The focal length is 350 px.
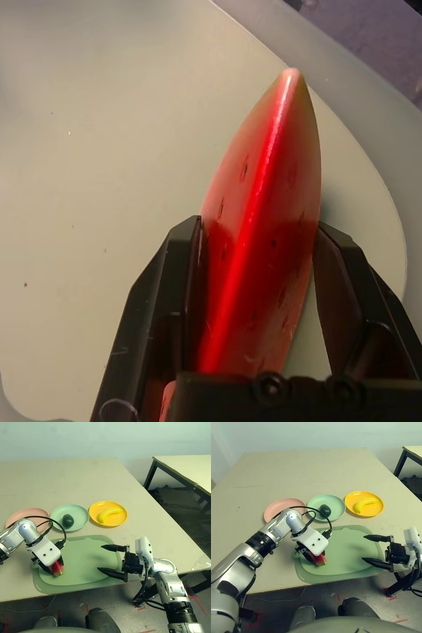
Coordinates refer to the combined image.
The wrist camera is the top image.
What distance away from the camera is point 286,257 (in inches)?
3.97

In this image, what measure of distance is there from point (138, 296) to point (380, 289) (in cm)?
6.2

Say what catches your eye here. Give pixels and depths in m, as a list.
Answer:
- watermelon wedge (261,256): 0.089 m

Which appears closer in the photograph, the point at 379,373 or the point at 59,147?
the point at 379,373

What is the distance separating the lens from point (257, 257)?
0.09m

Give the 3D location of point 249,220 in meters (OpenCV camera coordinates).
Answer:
(0.009, 0.002, 0.084)

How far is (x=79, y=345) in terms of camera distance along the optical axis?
146mm

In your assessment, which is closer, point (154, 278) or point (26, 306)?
point (154, 278)

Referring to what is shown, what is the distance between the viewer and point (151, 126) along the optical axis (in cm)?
14.1

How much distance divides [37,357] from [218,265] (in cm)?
10.7

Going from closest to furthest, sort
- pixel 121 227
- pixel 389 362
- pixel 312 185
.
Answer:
pixel 389 362 → pixel 312 185 → pixel 121 227

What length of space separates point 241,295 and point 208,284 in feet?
0.04

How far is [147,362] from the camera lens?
0.234ft

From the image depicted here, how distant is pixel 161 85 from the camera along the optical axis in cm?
13.9

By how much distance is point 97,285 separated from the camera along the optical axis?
5.71 inches

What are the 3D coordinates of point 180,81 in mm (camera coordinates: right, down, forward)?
(-12, -51, 137)

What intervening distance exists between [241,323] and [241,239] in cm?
2.2

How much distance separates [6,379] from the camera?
0.15 meters
